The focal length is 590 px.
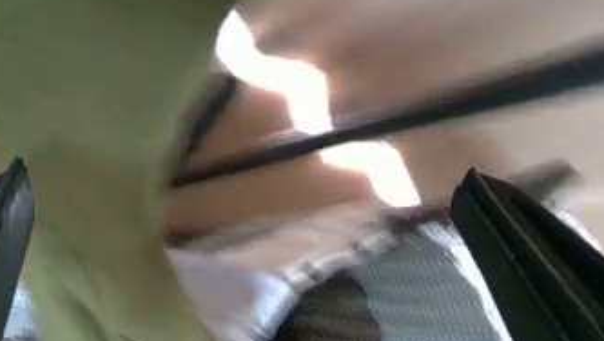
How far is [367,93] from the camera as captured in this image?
832 mm

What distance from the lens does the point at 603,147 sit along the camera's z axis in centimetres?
69.3

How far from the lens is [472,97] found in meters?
0.330

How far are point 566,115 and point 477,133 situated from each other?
4.70 inches

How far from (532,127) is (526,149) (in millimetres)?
38

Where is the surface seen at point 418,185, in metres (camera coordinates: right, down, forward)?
(0.172, 0.026, 0.936)

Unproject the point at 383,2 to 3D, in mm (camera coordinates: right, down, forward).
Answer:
(86, -183, 686)

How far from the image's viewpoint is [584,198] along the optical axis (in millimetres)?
776

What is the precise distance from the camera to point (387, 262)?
2.155 ft

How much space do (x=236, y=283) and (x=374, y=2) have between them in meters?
0.454

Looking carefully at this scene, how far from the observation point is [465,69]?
710 millimetres

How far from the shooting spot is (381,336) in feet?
2.405

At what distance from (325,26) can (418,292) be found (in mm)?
344

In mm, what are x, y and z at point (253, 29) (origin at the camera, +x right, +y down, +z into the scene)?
(-71, -196, 848)

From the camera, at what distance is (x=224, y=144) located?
0.803 metres

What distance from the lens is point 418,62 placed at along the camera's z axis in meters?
0.736

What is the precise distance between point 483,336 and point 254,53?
46.4cm

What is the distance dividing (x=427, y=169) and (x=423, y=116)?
0.542 meters
